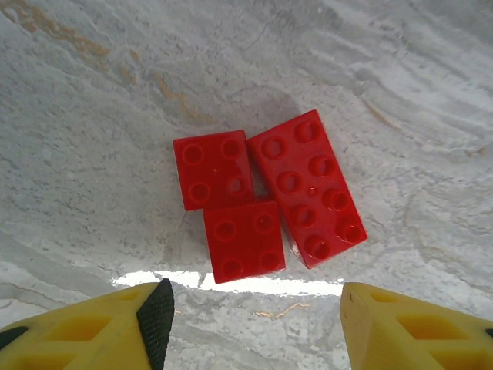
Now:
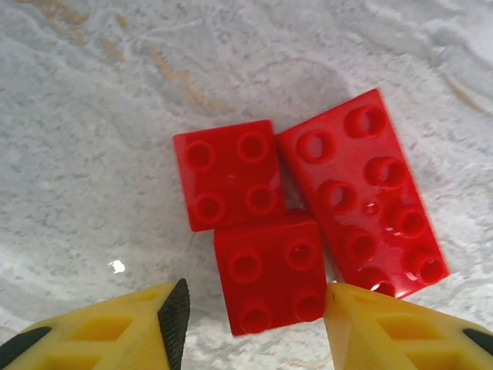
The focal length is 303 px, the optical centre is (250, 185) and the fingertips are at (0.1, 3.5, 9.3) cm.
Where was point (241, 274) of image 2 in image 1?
[222, 240]
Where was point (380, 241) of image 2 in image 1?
[319, 214]
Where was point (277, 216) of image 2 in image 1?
[248, 197]
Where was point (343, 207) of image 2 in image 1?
[293, 190]
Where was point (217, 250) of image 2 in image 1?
[206, 223]
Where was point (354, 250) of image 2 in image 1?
[301, 220]
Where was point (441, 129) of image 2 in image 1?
[364, 138]
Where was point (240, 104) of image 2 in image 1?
[221, 117]
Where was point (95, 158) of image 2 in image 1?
[110, 155]
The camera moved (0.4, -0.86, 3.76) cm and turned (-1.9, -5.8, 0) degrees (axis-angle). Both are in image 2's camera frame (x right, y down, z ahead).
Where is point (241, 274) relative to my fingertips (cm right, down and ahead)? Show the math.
Same point in image 1: (222, 240)
Lens distortion: small
Without the rotation = (222, 240) rotated by (1.9, 5.8, 0) degrees = (253, 229)
Parallax in y = 229 - 274 = -45 px
Pixels from centre = 229 - 185 = 44 px
Depth = (focal length * move down - pixels from centre * move ahead) / parallax = (303 * (-0.86) - 44 * 3.76) / (-45) = (-260.58 - 165.44) / (-45) = -426.02 / (-45) = 9.5 cm
Right of the camera = (x - centre x) * depth / focal length = (241 - 250) * 9.5 / 303 = -0.3 cm
Down from the camera = (y - centre y) * depth / focal length = (274 - 185) * 9.5 / 303 = 2.8 cm
Offset = (right, down, depth) - fingertips = (-0.3, 2.8, 9.5) - (0.1, 3.5, 9.3) = (-0.4, -0.7, 0.2) cm
Would closing now pinch that exact spot? yes
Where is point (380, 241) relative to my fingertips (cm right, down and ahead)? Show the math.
Same point in image 1: (319, 214)
Lens distortion: small
Without the rotation = (319, 214) rotated by (1.9, 5.8, 0) degrees = (352, 205)
Parallax in y = 205 - 241 = -36 px
Pixels from centre = 205 - 185 = 20 px
Depth = (focal length * move down - pixels from centre * move ahead) / parallax = (303 * (-0.86) - 20 * 3.76) / (-36) = (-260.58 - 75.2) / (-36) = -335.78 / (-36) = 9.3 cm
Right of the camera = (x - centre x) * depth / focal length = (380 - 250) * 9.3 / 303 = 4.0 cm
Down from the camera = (y - centre y) * depth / focal length = (241 - 185) * 9.3 / 303 = 1.7 cm
Offset = (right, down, depth) - fingertips = (4.0, 1.7, 9.3) - (0.1, 3.5, 9.3) = (3.9, -1.8, 0.0) cm
Would closing now pinch that exact spot? maybe
